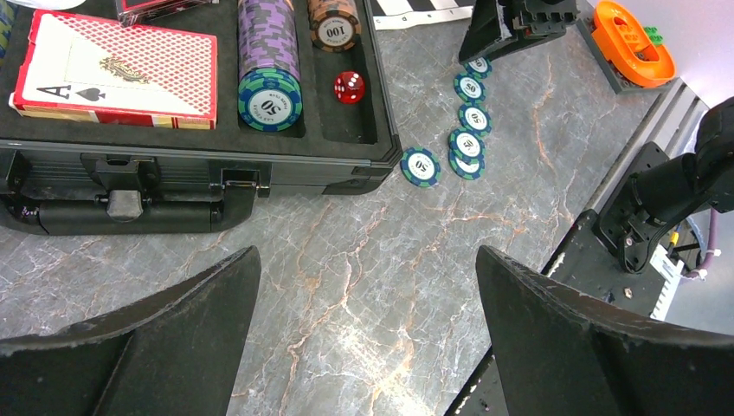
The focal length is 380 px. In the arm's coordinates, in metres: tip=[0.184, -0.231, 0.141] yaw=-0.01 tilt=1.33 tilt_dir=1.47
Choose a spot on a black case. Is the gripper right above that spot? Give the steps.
Black case: pixel (200, 172)
Going straight down, the gripper lands at: (306, 309)
Offset right in the picture ~ -0.078 m
Offset up in the picture ~ 0.065 m
Picture right, in the arm's axes = (cos(yaw), sin(yaw)) = (cos(-0.01), sin(-0.01)) = (1.000, -0.010)
Picture up, in the arm's axes = (-sin(yaw), cos(yaw)) = (0.010, 1.000)
Move = offset right * picture right + offset up * picture up = -0.078 * (1.000, -0.010) + 0.065 * (0.010, 1.000) = (-0.077, 0.066) m
Goal = tip + move = (0.184, -0.231) + (-0.077, 0.066) = (0.107, -0.165) m
Length of the move = sqrt((-0.077)**2 + 0.066**2) = 0.101 m
Lined up (within 0.02 m)? 0.101 >= 0.02, so no
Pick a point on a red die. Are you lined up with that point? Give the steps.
Red die: pixel (350, 87)
Going straight down, the gripper lands at: (306, 309)
Offset right in the picture ~ 0.010 m
Offset up in the picture ~ 0.152 m
Picture right, in the arm's axes = (cos(yaw), sin(yaw)) = (cos(-0.01), sin(-0.01)) = (1.000, -0.010)
Picture up, in the arm's axes = (-sin(yaw), cos(yaw)) = (0.010, 1.000)
Move = offset right * picture right + offset up * picture up = 0.010 * (1.000, -0.010) + 0.152 * (0.010, 1.000) = (0.012, 0.152) m
Goal = tip + move = (0.184, -0.231) + (0.012, 0.152) = (0.196, -0.079) m
Length of the move = sqrt(0.012**2 + 0.152**2) = 0.152 m
Lined up (within 0.02 m)? 0.152 >= 0.02, so no
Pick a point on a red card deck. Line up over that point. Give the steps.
Red card deck: pixel (111, 74)
Going straight down, the gripper lands at: (306, 309)
Offset right in the picture ~ -0.128 m
Offset up in the picture ~ 0.105 m
Picture right, in the arm's axes = (cos(yaw), sin(yaw)) = (cos(-0.01), sin(-0.01)) = (1.000, -0.010)
Picture up, in the arm's axes = (-sin(yaw), cos(yaw)) = (0.010, 1.000)
Move = offset right * picture right + offset up * picture up = -0.128 * (1.000, -0.010) + 0.105 * (0.010, 1.000) = (-0.127, 0.106) m
Goal = tip + move = (0.184, -0.231) + (-0.127, 0.106) = (0.057, -0.125) m
Length of the move = sqrt((-0.127)**2 + 0.106**2) = 0.165 m
Lined up before the move (within 0.02 m)? 0.165 >= 0.02, so no
